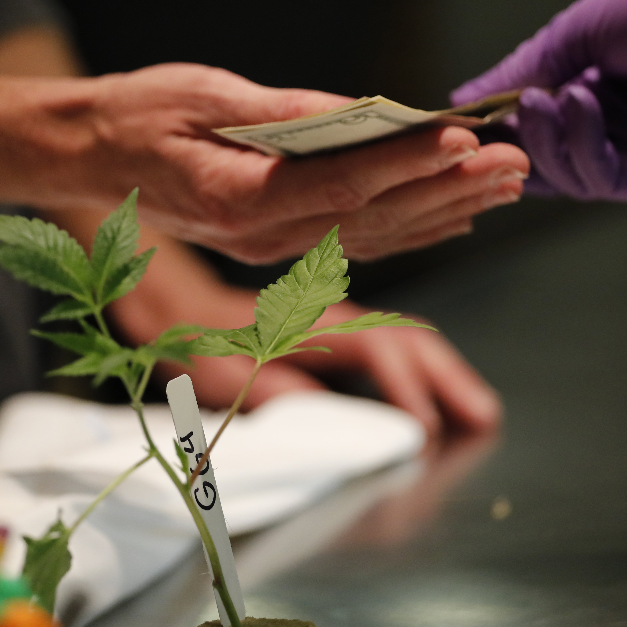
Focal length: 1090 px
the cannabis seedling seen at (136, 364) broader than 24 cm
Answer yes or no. No
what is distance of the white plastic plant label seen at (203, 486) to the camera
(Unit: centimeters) 38.4
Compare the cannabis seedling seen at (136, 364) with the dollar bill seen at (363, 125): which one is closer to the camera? cannabis seedling
